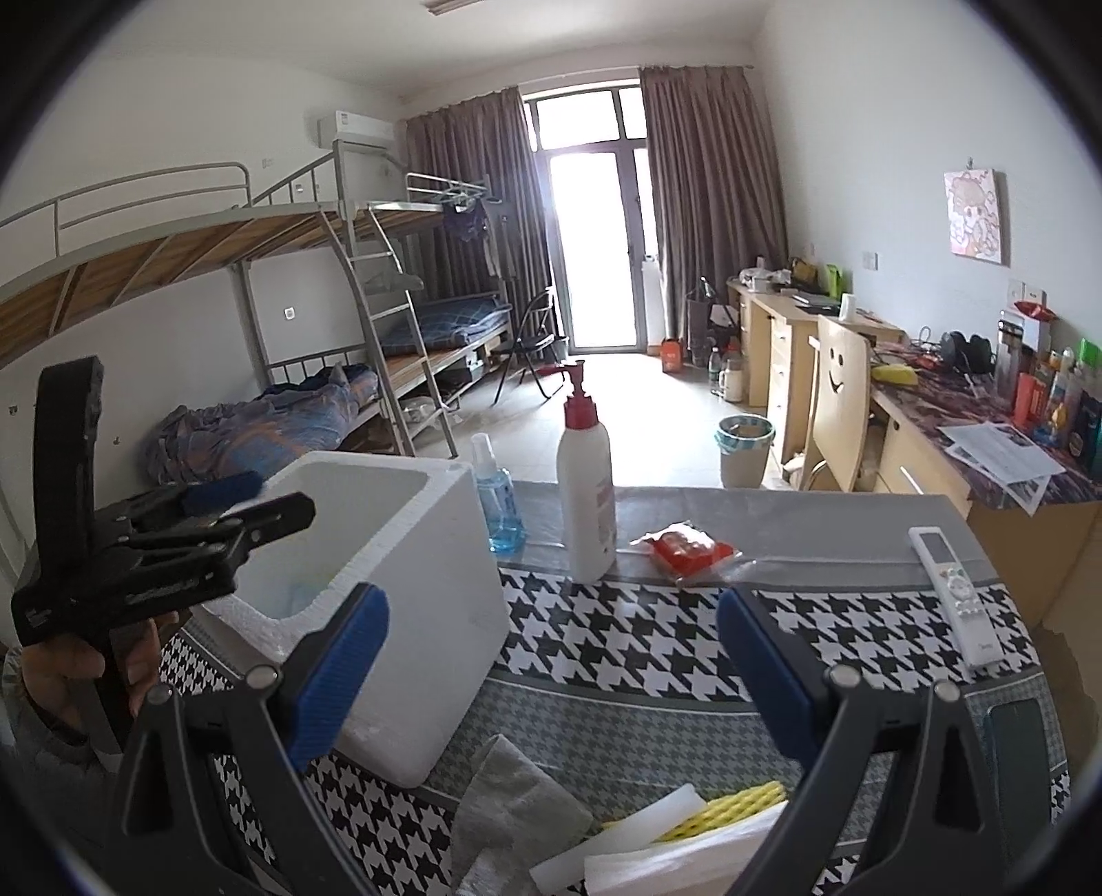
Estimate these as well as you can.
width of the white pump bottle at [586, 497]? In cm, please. 4.6
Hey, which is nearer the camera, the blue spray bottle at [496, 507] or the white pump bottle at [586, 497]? white pump bottle
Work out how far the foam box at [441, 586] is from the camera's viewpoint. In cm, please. 24.1
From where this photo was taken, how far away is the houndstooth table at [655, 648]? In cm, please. 30.7
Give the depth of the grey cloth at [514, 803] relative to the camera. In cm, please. 19.4
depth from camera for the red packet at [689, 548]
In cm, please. 36.9
